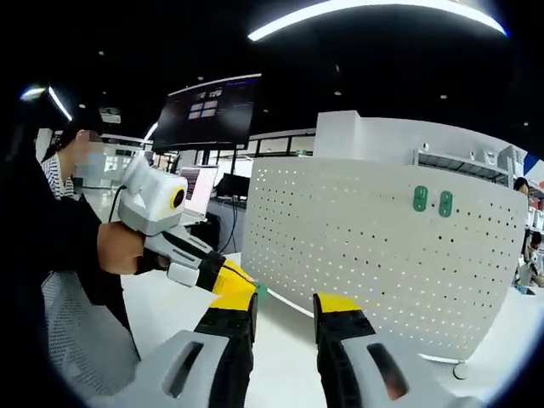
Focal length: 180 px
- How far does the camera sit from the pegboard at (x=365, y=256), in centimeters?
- 31 centimetres.
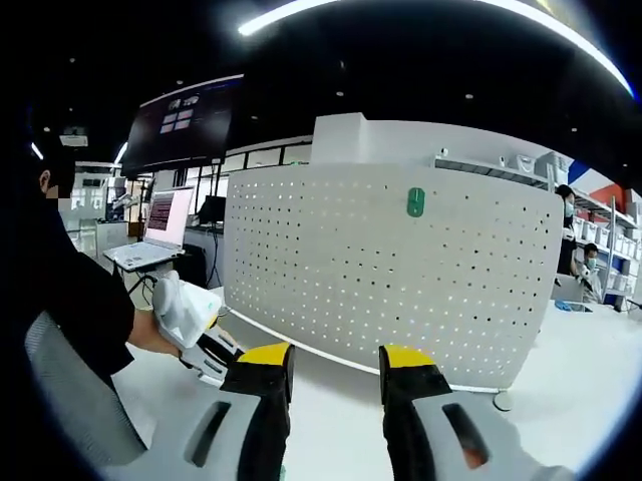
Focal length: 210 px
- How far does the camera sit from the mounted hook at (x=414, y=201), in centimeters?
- 30 centimetres.
